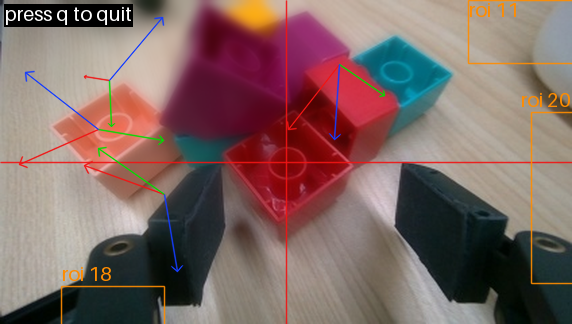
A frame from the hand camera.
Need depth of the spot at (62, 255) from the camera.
103 mm
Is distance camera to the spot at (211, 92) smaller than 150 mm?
yes
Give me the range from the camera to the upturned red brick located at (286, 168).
107 mm
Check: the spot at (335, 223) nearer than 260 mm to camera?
yes
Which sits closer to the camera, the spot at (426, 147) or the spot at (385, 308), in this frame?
the spot at (385, 308)
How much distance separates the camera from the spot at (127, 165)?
100 mm
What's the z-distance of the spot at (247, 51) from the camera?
97 mm
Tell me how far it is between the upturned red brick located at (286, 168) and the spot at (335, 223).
28 mm
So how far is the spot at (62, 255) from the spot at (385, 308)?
112 mm
